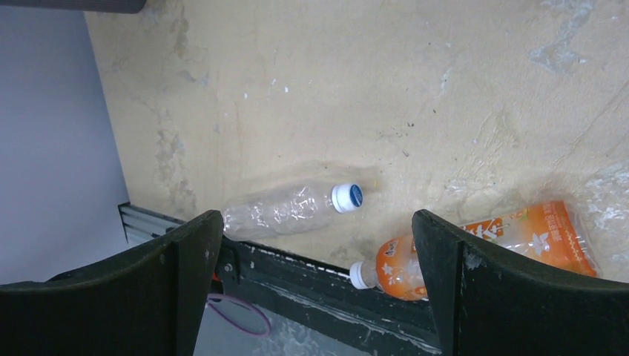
- depth gap the point at <217, 155> vs the point at <37, 334>: 44.7 centimeters
- depth gap the point at <211, 302> vs the point at <362, 167>: 25.9 centimeters
- depth gap the point at <216, 134> vs the point at <475, 24>: 22.2 centimeters
- the point at <390, 189> camera distance: 35.5 centimeters
